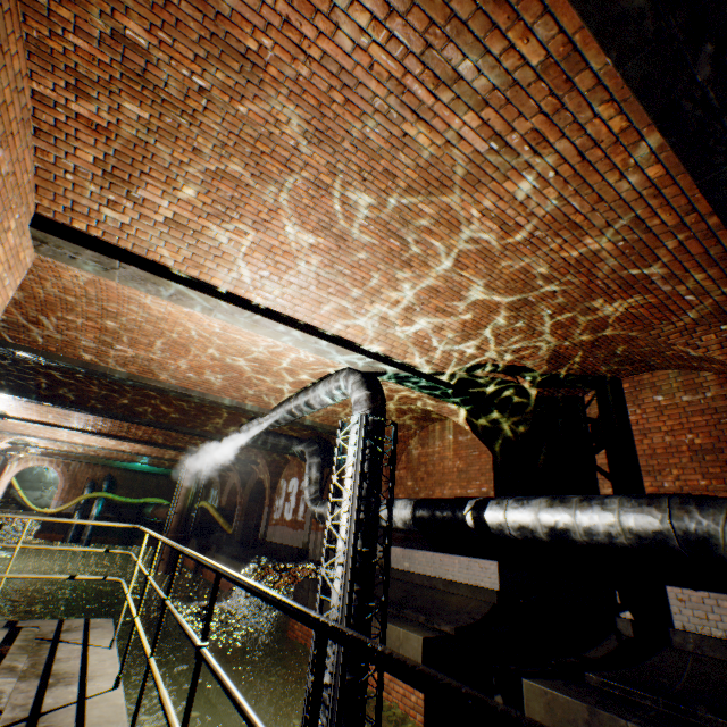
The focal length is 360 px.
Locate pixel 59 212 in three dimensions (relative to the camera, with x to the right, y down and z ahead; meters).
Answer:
(-3.40, -1.69, 4.07)

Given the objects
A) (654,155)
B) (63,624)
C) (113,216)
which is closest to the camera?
(654,155)

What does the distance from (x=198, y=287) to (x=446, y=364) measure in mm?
4341

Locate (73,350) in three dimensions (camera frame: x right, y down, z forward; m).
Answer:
(-6.24, -0.28, 7.81)

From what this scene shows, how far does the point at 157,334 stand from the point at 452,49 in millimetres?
6975

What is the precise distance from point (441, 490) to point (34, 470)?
4376cm

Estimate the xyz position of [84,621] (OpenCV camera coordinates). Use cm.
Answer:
(-407, 377, 530)

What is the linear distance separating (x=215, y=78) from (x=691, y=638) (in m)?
8.91

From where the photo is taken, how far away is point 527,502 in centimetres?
522

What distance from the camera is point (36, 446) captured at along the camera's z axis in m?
22.1

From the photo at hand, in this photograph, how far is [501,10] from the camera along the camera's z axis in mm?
2195

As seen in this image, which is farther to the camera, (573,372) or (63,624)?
(573,372)

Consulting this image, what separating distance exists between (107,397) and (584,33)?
1361 centimetres

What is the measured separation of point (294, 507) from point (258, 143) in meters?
16.4

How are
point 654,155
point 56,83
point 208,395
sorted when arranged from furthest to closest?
point 208,395 → point 56,83 → point 654,155

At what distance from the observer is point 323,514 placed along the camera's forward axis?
9656 mm

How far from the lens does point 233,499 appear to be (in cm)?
2684

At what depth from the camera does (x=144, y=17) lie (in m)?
2.61

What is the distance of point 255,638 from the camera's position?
38.0 ft

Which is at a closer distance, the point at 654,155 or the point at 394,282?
the point at 654,155

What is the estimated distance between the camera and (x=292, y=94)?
298 centimetres

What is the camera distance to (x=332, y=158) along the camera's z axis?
3473 mm

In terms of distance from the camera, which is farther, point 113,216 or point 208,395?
point 208,395
